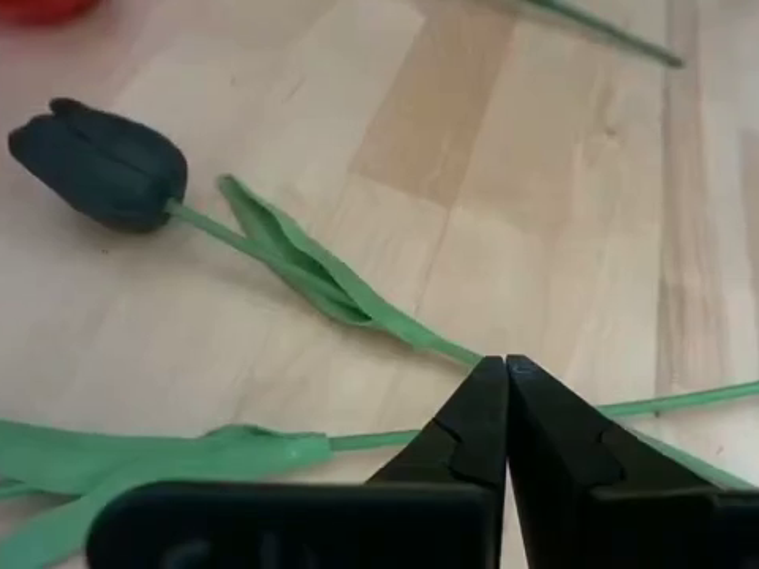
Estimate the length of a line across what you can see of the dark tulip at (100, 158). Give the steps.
True size ≈ 3.3 cm
Opposite edges: (73, 208), (122, 118)
Apparent size = √((122 - 73)² + (208 - 118)²) = 102 px
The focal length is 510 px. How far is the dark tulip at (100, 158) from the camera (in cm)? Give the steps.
Distance = focal length × true size / apparent size = 510 × 3.3 / 102 = 16.5 cm
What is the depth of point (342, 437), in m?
0.161
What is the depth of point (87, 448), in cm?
14.0
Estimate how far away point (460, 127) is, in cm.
24.3
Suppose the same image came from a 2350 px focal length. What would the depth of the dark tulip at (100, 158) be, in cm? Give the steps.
Distance = focal length × true size / apparent size = 2350 × 3.3 / 102 = 76.0 cm
